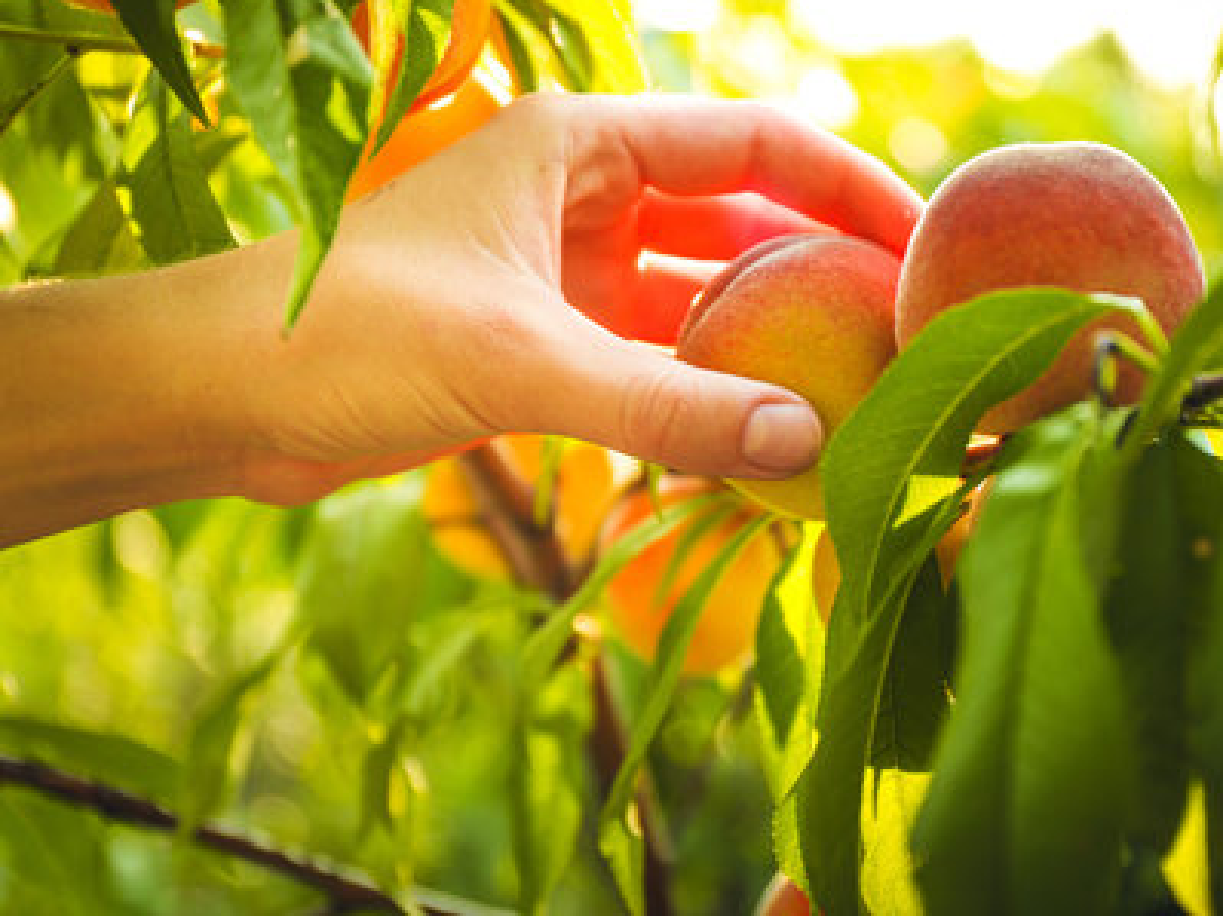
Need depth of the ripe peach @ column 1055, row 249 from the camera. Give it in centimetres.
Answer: Roughly 43.4 cm.
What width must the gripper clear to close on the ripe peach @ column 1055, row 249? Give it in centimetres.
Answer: 6.9 cm or so.
